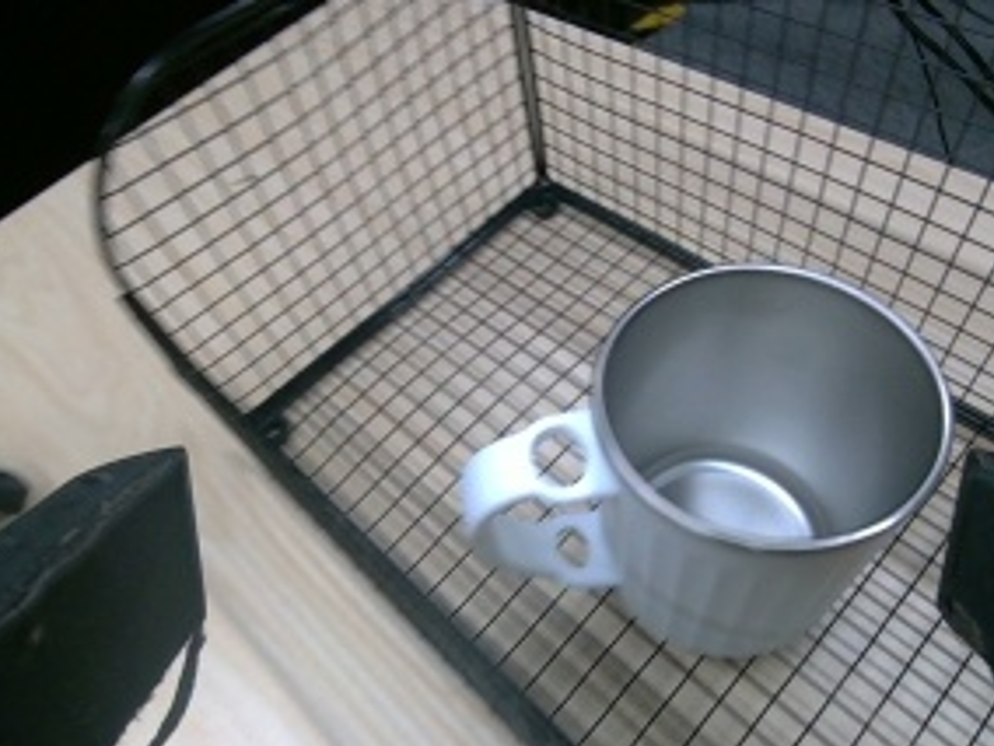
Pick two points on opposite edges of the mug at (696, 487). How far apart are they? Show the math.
Physical size ≈ 11.9 cm
Edge pixels: (598, 586), (878, 306)
Apparent size = √((878 - 598)² + (586 - 306)²) = 396 px
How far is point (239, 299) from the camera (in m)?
0.39
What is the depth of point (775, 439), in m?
0.27
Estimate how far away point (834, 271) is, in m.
0.35
